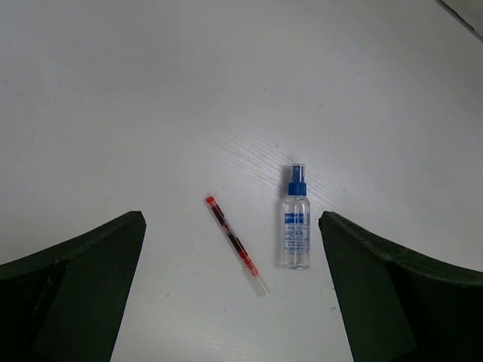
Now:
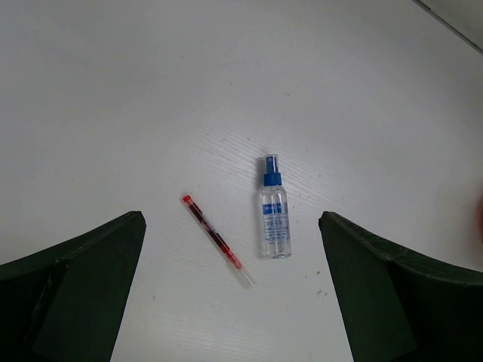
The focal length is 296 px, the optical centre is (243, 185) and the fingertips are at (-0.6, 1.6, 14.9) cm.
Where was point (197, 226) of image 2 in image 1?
[218, 228]
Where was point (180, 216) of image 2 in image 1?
[202, 217]
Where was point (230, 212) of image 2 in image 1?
[252, 217]
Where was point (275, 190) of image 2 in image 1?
[299, 200]
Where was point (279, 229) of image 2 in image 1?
[299, 240]
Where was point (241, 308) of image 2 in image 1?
[253, 316]
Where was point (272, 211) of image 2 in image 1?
[293, 221]
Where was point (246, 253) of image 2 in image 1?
[263, 260]
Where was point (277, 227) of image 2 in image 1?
[297, 237]
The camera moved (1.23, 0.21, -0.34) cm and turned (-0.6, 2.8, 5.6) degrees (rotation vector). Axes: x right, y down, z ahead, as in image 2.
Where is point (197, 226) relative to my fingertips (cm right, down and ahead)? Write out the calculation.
In image 1: (218, 228)
Lens distortion: small, but the point shifts too little to triangulate reliably
Depth by eye: about 35.9 cm
Right of the camera = (x - centre x) * depth / focal length = (197 - 243) * 35.9 / 296 = -5.6 cm
Down from the camera = (y - centre y) * depth / focal length = (226 - 185) * 35.9 / 296 = 5.0 cm
Offset = (right, down, depth) - fingertips = (-5.6, 5.0, 35.9) - (-0.6, 1.6, 14.9) = (-5.0, 3.4, 21.0) cm
Would the fingertips close on that exact spot? no
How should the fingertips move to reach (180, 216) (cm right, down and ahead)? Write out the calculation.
In image 1: (202, 217)
Lens distortion: small
With the camera's turn undone = (202, 217) rotated by (0.6, -2.8, -5.6) degrees = (190, 219)
Parallax in x = 190 - 180 = 10 px
Pixels from centre = 190 - 243 = -53 px
Depth = (focal length * move right - pixels from centre * move ahead) / parallax = (296 * 1.23 - (-53) * (-0.34)) / 10 = (364.08 - 18.02) / 10 = 346.06 / 10 = 34.6 cm
Right of the camera = (x - centre x) * depth / focal length = (180 - 243) * 34.6 / 296 = -7.4 cm
Down from the camera = (y - centre y) * depth / focal length = (216 - 185) * 34.6 / 296 = 3.6 cm
Offset = (right, down, depth) - fingertips = (-7.4, 3.6, 34.6) - (-0.6, 1.6, 14.9) = (-6.8, 2.0, 19.7) cm
Would the fingertips close on that exact spot? no
